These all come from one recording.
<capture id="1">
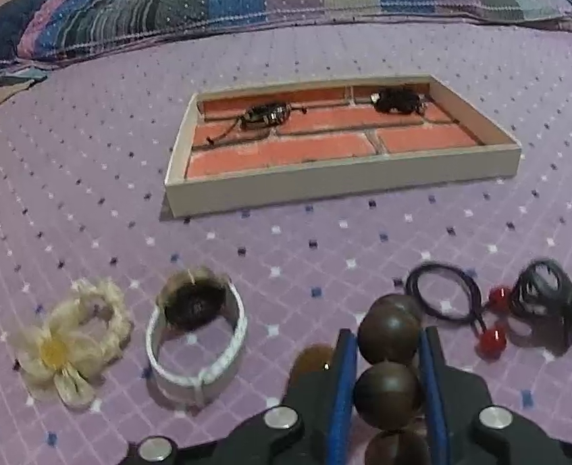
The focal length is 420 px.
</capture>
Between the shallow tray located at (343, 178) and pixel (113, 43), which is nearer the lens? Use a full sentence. Between pixel (113, 43) and the shallow tray located at (343, 178), the one closer to the camera is the shallow tray located at (343, 178).
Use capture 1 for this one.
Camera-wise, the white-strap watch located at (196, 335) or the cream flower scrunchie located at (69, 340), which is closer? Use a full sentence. Of the white-strap watch located at (196, 335) and the cream flower scrunchie located at (69, 340), the lower depth value goes to the cream flower scrunchie.
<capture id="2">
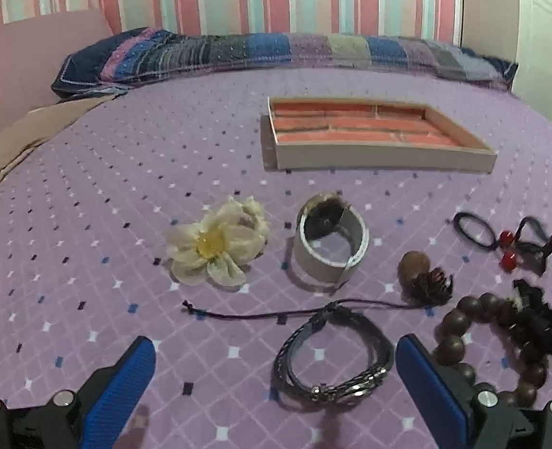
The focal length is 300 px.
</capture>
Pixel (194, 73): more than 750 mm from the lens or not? yes
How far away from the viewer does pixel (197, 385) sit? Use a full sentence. From the viewpoint of this photo, pixel (197, 385) is 151 mm away.
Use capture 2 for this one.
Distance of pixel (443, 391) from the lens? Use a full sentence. The depth at pixel (443, 391) is 66 mm.
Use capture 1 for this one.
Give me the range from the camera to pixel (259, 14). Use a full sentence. Pixel (259, 14) is at a depth of 1052 mm.
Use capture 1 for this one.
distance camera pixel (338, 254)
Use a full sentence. Seen from the camera, pixel (338, 254) lies at a depth of 295 mm.
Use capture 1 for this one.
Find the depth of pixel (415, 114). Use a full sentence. Along the camera's viewing axis, pixel (415, 114) is 500 mm out.
